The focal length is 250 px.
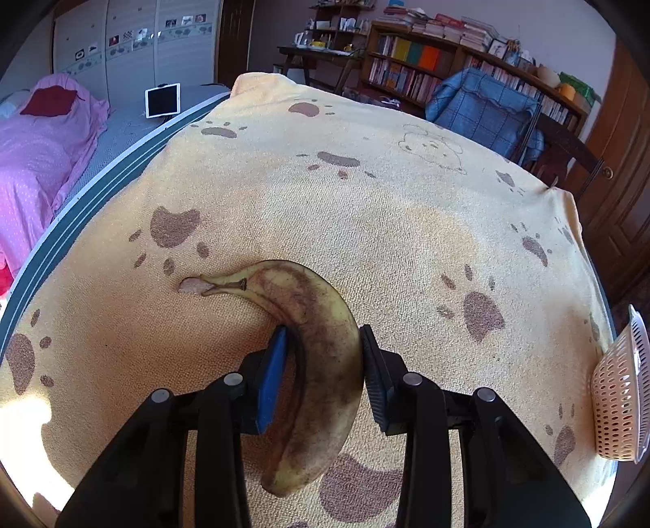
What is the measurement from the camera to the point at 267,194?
0.18m

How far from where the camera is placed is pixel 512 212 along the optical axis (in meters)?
0.24

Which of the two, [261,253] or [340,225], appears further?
[340,225]

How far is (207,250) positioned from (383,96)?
1.75 meters

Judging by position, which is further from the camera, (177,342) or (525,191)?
(525,191)

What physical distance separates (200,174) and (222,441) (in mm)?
202

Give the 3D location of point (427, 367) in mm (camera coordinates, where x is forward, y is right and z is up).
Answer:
(128, 60, -57)

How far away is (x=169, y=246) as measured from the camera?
146mm

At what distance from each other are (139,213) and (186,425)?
16.5cm

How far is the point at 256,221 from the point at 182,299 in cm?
7.3

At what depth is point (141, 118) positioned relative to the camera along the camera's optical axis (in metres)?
1.06

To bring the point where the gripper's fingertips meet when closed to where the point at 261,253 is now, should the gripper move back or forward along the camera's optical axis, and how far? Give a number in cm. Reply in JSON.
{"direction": "forward", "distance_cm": 2.3}

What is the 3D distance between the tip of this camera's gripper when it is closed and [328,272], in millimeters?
40

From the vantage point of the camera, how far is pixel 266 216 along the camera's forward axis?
0.17m

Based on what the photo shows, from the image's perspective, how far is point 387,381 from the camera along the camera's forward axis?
7.8cm

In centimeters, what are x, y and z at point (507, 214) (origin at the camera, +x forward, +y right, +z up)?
(23.6, 22.2, 6.5)

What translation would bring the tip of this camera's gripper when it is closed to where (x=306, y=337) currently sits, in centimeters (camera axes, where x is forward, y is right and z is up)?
(-2.4, -0.7, 0.4)

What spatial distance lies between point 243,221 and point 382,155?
0.17 metres

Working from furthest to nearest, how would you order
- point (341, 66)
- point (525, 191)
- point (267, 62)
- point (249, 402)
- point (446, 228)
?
point (267, 62) → point (341, 66) → point (525, 191) → point (446, 228) → point (249, 402)

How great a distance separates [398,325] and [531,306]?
14.5cm

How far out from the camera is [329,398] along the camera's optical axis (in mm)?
91

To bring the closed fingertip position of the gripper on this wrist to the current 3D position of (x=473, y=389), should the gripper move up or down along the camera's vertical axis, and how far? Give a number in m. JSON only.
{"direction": "down", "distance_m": 0.040}

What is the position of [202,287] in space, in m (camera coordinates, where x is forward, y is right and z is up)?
(0.134, -0.071, -0.012)

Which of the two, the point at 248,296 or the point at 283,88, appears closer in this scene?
the point at 248,296

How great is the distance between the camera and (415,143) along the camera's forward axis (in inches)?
11.16

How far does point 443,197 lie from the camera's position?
220 millimetres

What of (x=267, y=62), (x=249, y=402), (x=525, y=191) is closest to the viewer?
(x=249, y=402)
